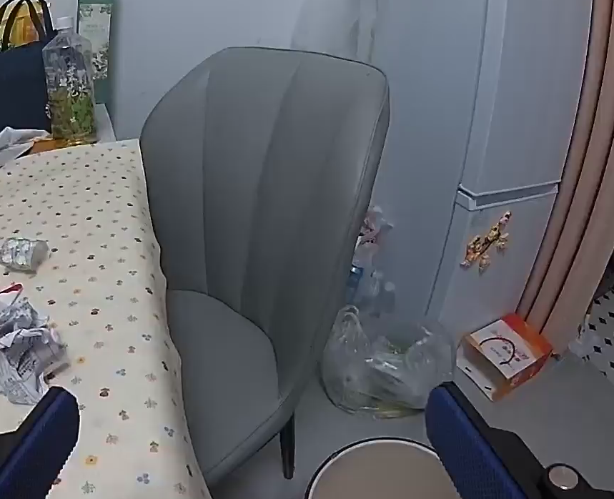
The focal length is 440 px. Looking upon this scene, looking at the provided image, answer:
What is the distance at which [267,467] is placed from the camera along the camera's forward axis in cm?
97.8

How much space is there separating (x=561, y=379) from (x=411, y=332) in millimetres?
689

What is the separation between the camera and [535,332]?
52.26 inches

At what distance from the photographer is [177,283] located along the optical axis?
83.9 centimetres

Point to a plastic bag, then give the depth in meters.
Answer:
(387, 358), 1.081 meters

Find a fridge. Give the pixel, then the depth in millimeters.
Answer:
[487, 58], 853 millimeters

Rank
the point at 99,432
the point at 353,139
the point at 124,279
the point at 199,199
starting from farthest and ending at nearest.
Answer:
the point at 199,199, the point at 353,139, the point at 124,279, the point at 99,432

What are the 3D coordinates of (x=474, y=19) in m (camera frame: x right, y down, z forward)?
(0.392, -0.513, 0.845)

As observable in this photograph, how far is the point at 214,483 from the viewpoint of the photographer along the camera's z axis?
1.767ft

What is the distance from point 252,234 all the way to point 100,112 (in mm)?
493

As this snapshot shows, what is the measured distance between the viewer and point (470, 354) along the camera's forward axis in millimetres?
1285

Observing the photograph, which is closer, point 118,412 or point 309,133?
point 118,412

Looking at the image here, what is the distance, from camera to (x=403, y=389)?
1.06 metres

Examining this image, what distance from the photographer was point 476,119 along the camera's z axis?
93.2cm

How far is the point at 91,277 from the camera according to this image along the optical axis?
369mm

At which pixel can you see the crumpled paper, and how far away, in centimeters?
(18, 344), 23.7 centimeters

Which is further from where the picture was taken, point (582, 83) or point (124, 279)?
point (582, 83)

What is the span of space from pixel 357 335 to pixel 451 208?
0.40 meters

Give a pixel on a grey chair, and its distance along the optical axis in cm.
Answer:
(265, 215), 72.2 cm

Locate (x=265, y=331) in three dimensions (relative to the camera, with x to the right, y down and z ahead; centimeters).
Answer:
(-7.2, 14.4, 76.3)

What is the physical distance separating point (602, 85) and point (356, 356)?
1.03m
